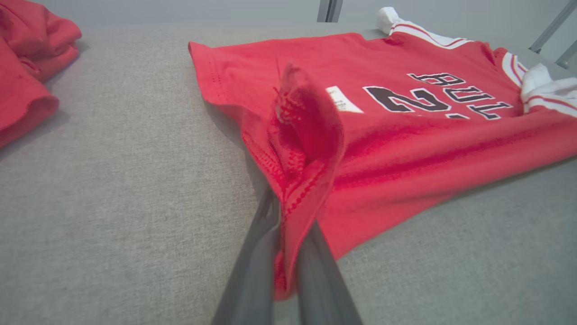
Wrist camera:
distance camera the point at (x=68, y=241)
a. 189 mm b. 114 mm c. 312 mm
b. 114 mm
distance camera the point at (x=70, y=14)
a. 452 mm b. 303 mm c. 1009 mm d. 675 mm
a. 452 mm
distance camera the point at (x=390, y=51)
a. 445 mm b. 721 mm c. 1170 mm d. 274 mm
d. 274 mm
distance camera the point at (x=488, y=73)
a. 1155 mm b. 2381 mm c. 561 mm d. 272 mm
d. 272 mm
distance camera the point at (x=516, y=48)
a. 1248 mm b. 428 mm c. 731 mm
b. 428 mm
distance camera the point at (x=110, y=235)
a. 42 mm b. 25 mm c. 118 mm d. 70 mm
c. 118 mm
